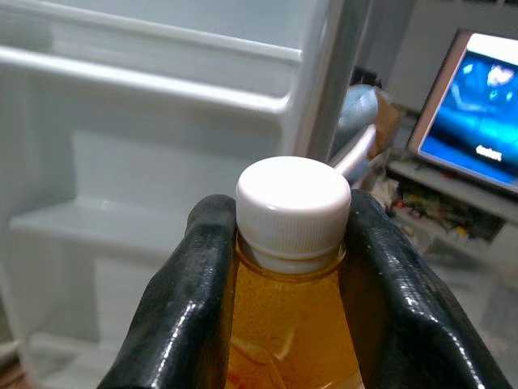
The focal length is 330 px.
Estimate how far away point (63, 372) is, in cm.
53.0
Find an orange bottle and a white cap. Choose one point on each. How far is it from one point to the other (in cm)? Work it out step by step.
Orange bottle: pixel (290, 344), depth ≈ 9.0 cm
White cap: pixel (294, 198), depth ≈ 7.1 cm
Offset in the image plane ≈ 4.1 cm
Depth offset = 9.0 - 7.1 = 1.9 cm
Distance = sqrt(offset in the image plane^2 + depth offset^2) = sqrt(4.1^2 + 1.9^2) = 4.5 cm
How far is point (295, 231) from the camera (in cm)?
6.9
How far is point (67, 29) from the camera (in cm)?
28.0
